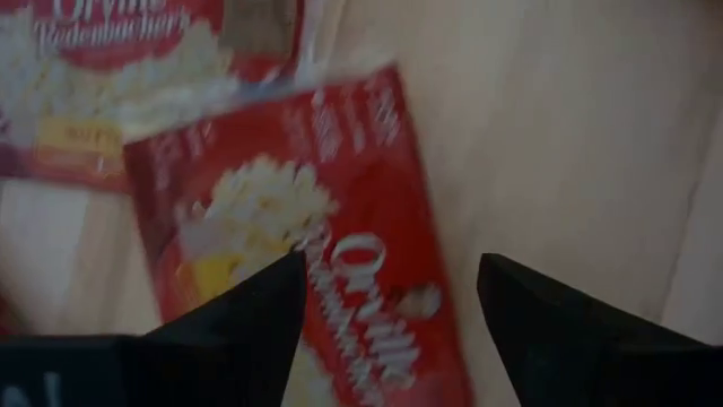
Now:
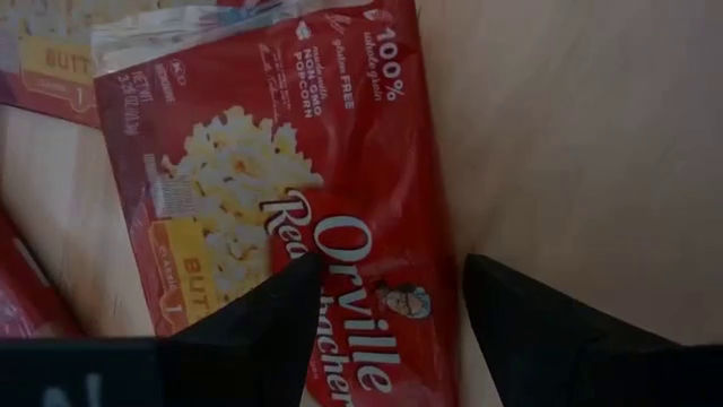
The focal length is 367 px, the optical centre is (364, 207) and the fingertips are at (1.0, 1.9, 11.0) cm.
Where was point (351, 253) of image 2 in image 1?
[368, 266]
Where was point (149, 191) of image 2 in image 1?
[177, 236]
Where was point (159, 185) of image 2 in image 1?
[189, 229]
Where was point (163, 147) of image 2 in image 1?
[192, 196]
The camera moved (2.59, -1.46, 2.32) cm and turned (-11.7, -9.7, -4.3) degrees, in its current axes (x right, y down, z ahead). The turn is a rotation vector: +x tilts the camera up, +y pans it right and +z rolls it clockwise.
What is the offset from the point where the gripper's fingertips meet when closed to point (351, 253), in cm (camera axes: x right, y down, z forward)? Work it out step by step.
Same point in image 1: (368, 266)
Lens distortion: small
With the camera's turn undone = (368, 266) rotated by (11.7, 9.7, 4.3) degrees = (429, 193)
Parallax in x = 429 - 351 = 78 px
Pixels from centre = 429 - 364 = 65 px
Depth = (focal length · move right - pixels from centre · move ahead) / parallax = (367 · 2.59 - 65 · 2.32) / 78 = (950.53 - 150.8) / 78 = 799.73 / 78 = 10.3 cm
Right of the camera = (x - centre x) · depth / focal length = (351 - 364) · 10.3 / 367 = -0.4 cm
Down from the camera = (y - centre y) · depth / focal length = (253 - 207) · 10.3 / 367 = 1.3 cm
Offset = (right, down, depth) - fingertips = (-0.4, 1.3, 10.3) - (1.0, 1.9, 11.0) = (-1.4, -0.6, -0.7) cm
Is that point where the fingertips would close? yes
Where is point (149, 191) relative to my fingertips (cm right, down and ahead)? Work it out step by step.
Same point in image 1: (177, 236)
Lens distortion: small
With the camera's turn undone = (177, 236) rotated by (11.7, 9.7, 4.3) degrees = (250, 150)
Parallax in x = 250 - 149 = 101 px
Pixels from centre = 250 - 364 = -114 px
Depth = (focal length · move right - pixels from centre · move ahead) / parallax = (367 · 2.59 - (-114) · 2.32) / 101 = (950.53 - (-264.48)) / 101 = 1215.01 / 101 = 12.0 cm
Right of the camera = (x - centre x) · depth / focal length = (149 - 364) · 12.0 / 367 = -7.0 cm
Down from the camera = (y - centre y) · depth / focal length = (191 - 207) · 12.0 / 367 = -0.5 cm
Offset = (right, down, depth) - fingertips = (-7.0, -0.5, 12.0) - (1.0, 1.9, 11.0) = (-8.0, -2.4, 1.0) cm
Is that point where the fingertips would close? no
